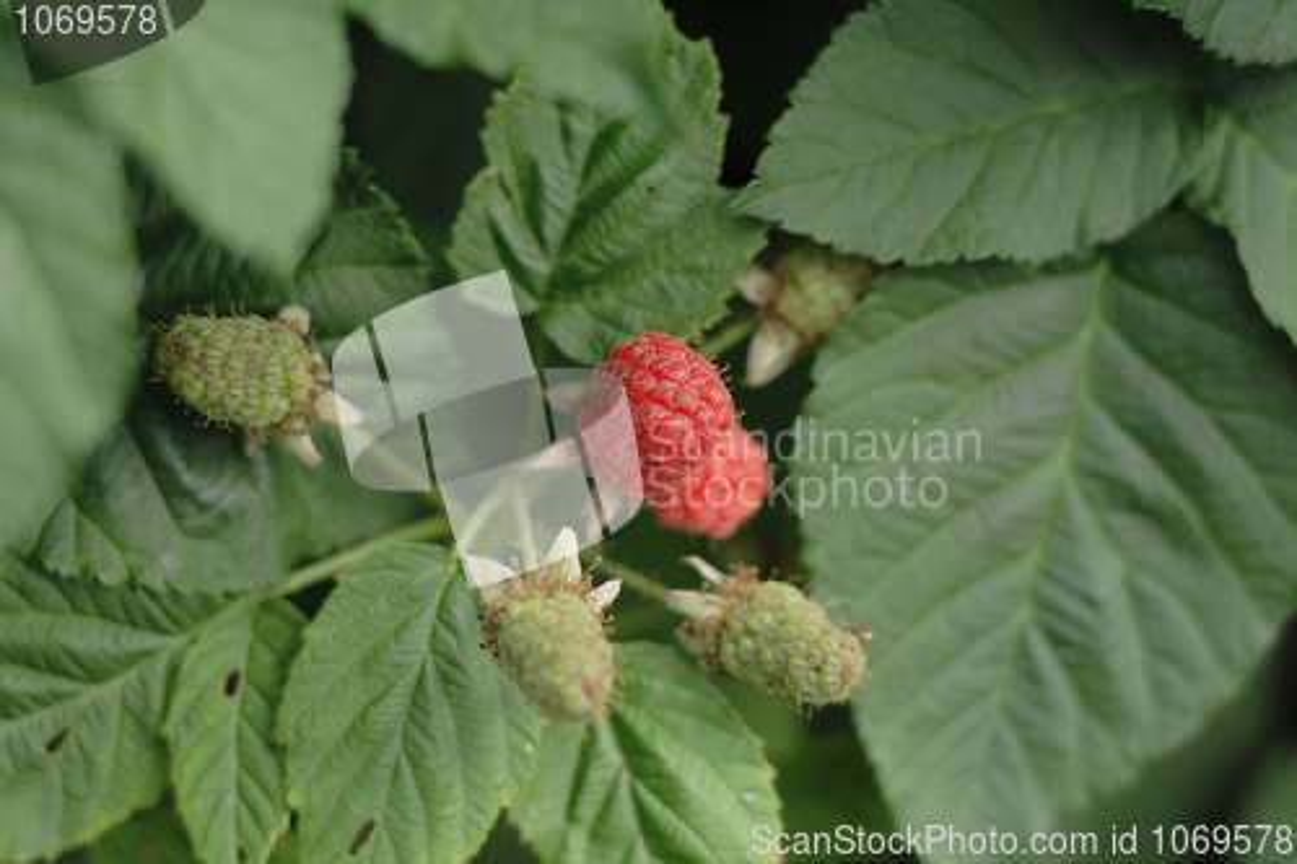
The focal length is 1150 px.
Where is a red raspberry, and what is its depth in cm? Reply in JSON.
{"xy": [657, 416], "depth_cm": 15.2}
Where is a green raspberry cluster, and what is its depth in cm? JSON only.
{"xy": [242, 369], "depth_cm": 14.9}
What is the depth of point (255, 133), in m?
0.105
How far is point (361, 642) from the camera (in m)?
0.169
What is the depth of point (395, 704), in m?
0.169
